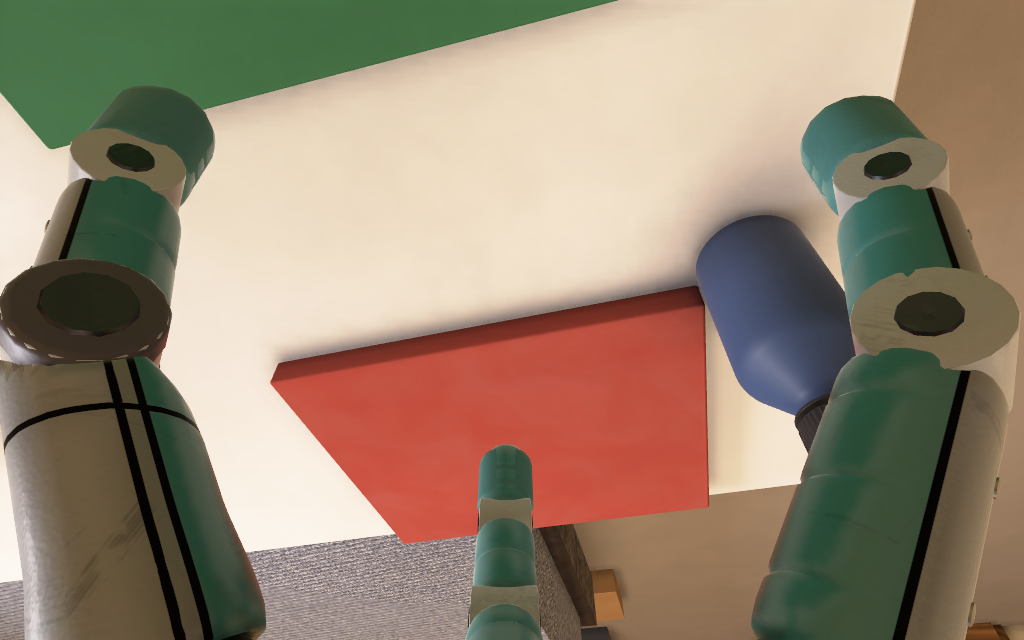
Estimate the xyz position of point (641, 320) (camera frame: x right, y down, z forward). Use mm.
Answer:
(71, 0, 298)

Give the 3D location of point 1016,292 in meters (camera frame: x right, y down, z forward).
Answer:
(1.142, -0.062, 1.237)

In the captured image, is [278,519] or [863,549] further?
[278,519]

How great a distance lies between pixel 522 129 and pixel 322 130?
9.0cm

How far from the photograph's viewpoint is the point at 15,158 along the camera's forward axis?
0.834 feet

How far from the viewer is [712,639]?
9.098 ft

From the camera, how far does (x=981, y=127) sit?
0.979 meters

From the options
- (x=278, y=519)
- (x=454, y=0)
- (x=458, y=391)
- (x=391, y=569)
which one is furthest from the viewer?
(x=391, y=569)

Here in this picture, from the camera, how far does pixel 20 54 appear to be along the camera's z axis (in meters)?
0.210

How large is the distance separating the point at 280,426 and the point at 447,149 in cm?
25.0

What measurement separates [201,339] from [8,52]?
169 millimetres

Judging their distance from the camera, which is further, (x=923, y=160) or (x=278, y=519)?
(x=278, y=519)

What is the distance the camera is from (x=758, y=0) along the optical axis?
0.210m

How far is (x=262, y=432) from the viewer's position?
0.397 metres

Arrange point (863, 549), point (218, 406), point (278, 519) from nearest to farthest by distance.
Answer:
1. point (863, 549)
2. point (218, 406)
3. point (278, 519)

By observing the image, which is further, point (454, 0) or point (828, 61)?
point (828, 61)

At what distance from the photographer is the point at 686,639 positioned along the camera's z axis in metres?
2.774

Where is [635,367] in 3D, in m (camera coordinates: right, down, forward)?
(0.073, 0.028, 0.323)

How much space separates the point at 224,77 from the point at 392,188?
0.081 meters

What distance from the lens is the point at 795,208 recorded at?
27.1cm

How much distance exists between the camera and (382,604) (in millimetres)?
1234

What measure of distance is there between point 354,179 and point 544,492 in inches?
10.74

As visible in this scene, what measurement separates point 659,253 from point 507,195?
0.087 m
